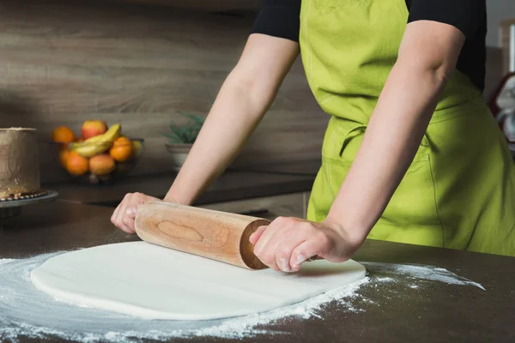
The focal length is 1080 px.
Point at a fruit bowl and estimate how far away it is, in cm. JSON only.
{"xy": [97, 153], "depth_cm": 283.8}
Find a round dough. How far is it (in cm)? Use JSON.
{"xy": [180, 283], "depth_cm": 166.6}
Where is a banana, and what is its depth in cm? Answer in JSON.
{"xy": [97, 142], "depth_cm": 282.0}
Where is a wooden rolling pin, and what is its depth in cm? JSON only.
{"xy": [200, 231], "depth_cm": 176.1}
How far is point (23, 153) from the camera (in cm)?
201.8
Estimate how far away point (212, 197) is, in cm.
265.9
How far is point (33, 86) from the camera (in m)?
2.891
